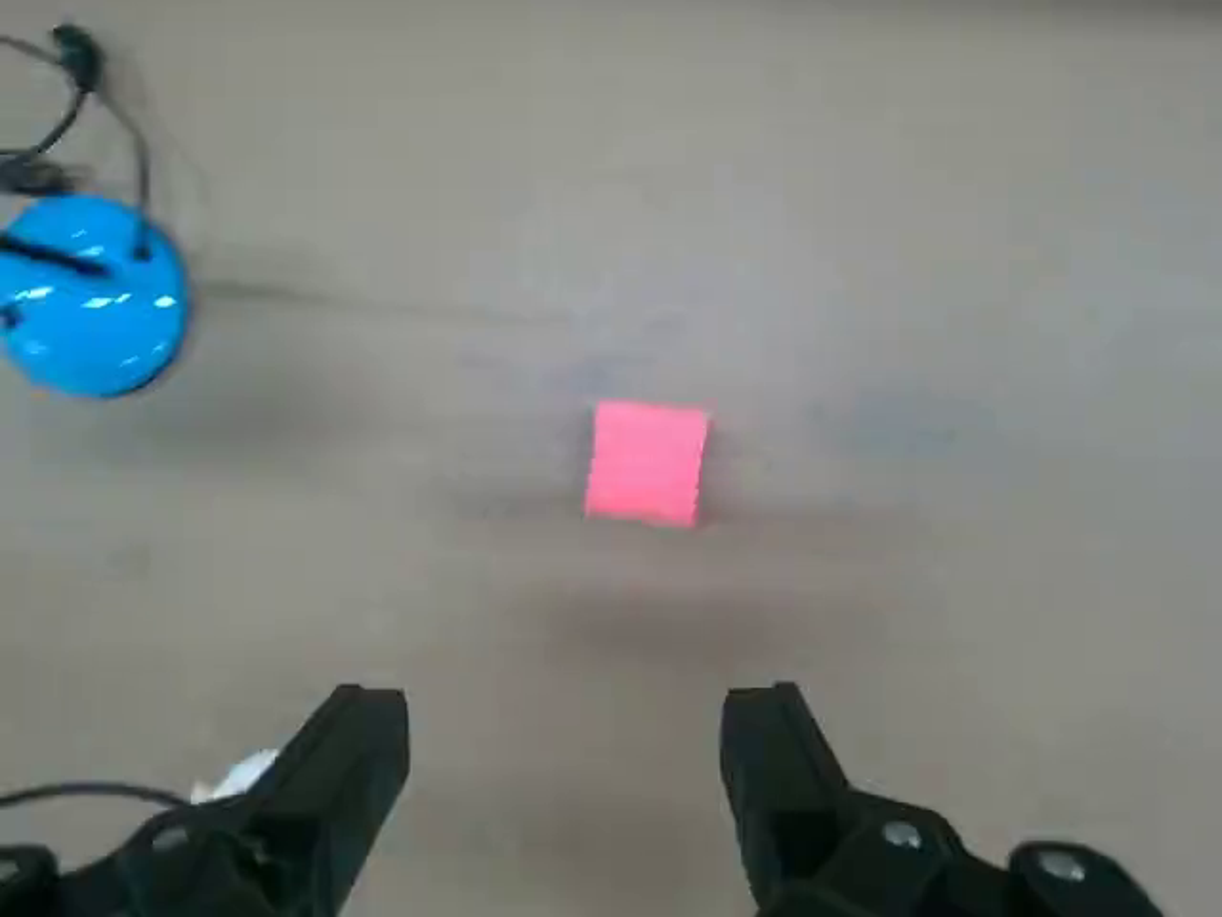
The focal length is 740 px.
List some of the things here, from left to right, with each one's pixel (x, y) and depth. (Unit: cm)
- blue round object: [71, 331]; 49.6 cm
- pink cube: [648, 459]; 41.8 cm

